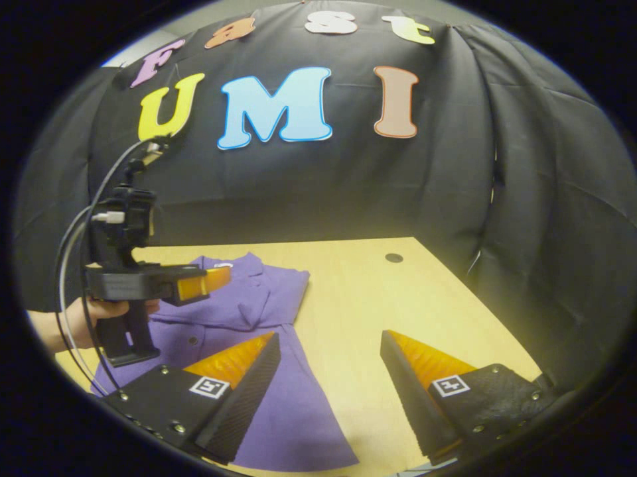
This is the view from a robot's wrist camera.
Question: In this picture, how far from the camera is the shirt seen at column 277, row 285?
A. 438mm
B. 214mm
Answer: A

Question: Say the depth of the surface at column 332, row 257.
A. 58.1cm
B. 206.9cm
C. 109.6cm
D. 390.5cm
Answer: A

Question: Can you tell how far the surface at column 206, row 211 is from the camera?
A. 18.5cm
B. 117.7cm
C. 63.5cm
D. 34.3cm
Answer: C

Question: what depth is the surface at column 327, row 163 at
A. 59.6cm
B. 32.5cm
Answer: A

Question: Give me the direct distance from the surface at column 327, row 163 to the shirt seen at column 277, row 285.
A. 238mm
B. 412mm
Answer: B

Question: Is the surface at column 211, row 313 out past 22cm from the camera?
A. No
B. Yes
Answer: B

